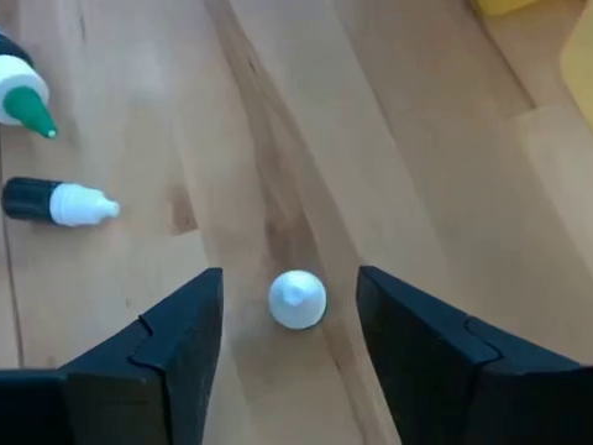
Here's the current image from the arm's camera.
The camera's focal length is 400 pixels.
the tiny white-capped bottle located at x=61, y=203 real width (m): 0.017
